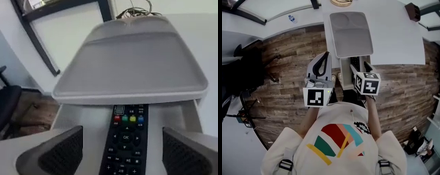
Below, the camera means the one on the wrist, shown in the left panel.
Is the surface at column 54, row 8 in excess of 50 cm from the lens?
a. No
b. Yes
b.

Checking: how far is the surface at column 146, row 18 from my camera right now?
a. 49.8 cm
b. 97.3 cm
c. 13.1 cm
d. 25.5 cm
d.

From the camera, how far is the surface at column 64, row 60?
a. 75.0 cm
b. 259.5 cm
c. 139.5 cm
c.

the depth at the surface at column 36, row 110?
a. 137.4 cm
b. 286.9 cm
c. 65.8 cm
a.

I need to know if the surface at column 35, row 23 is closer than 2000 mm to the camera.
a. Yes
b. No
a.

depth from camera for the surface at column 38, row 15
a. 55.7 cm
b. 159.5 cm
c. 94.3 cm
c.

